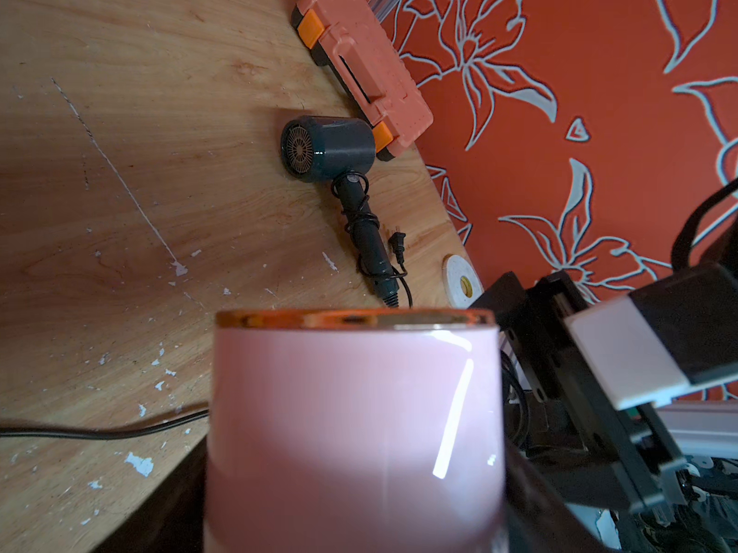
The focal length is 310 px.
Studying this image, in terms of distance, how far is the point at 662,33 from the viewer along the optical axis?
0.49m

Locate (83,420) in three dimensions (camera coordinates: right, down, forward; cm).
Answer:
(-18.9, 8.9, 19.7)

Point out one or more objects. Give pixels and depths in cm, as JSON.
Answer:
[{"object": "dark hair dryer", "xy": [327, 144], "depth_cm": 36.2}]

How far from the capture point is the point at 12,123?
0.691 ft

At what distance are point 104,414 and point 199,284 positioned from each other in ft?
0.36

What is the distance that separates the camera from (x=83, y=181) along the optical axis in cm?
23.2

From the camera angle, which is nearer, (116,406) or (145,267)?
(116,406)

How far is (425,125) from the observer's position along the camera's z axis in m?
0.60

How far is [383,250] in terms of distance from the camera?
0.42m

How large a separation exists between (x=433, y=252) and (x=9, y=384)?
54.2 cm

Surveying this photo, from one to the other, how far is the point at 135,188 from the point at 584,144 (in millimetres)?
703

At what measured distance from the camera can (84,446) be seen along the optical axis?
0.637 ft

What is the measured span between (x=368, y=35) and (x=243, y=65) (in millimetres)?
263

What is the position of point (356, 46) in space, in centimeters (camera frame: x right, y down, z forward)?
(-2.1, -35.5, 49.9)

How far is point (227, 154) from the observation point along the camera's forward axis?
333mm

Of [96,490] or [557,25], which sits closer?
[96,490]

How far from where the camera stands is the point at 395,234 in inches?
19.02

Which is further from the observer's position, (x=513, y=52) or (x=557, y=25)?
(x=513, y=52)
